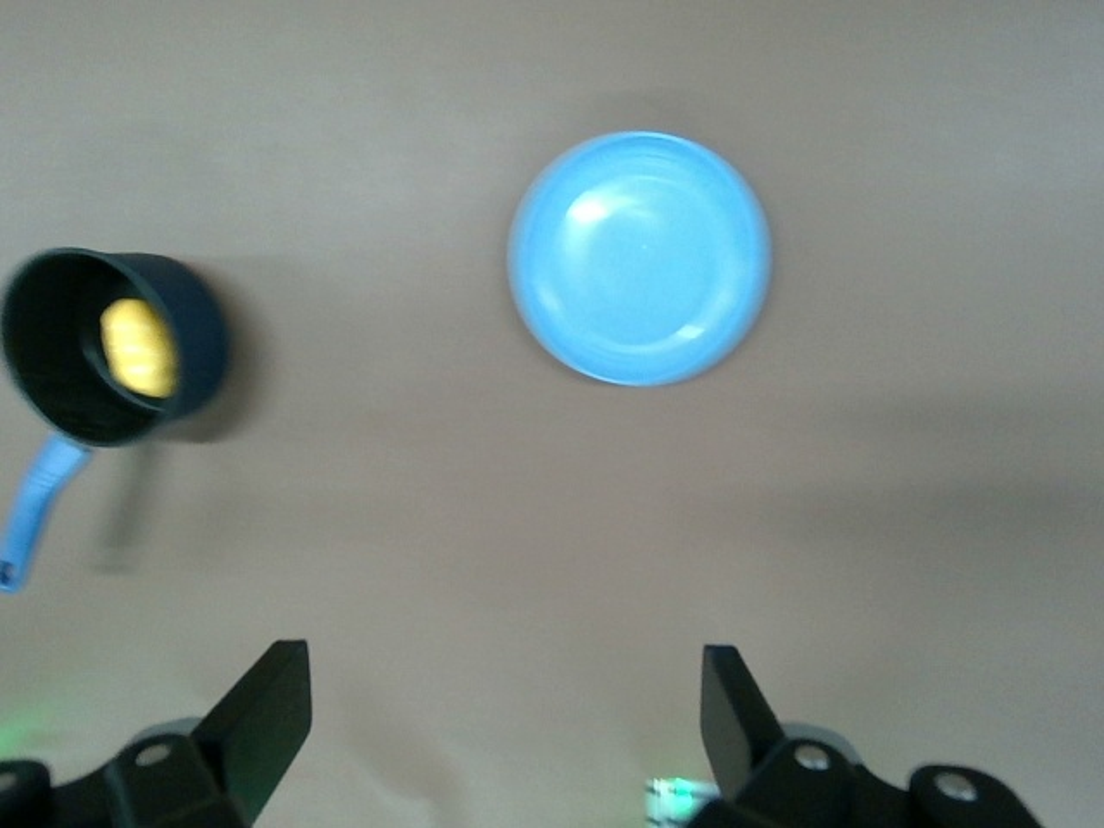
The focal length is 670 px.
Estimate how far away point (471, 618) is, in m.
0.667
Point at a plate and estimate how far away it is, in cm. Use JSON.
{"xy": [639, 237], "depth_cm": 54.3}
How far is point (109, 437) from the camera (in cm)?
59.7
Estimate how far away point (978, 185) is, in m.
0.504
